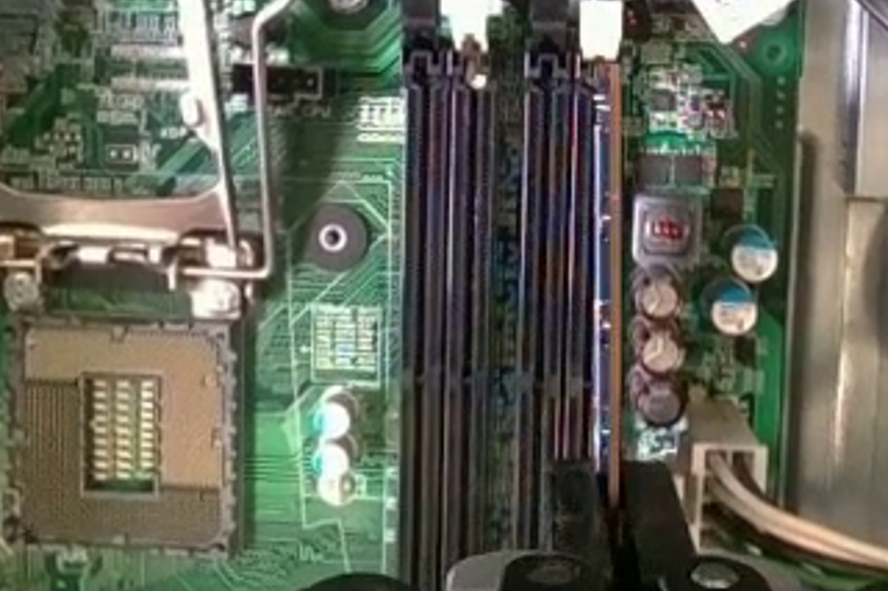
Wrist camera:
> Right or left: which direction should I push the ram near 614,284 to widen its gap from the photo's centre line?
Right
> After an up-down flip of the picture, where would the open processor socket near 131,437 sit relative to the ram near 614,284: left or right?
Left
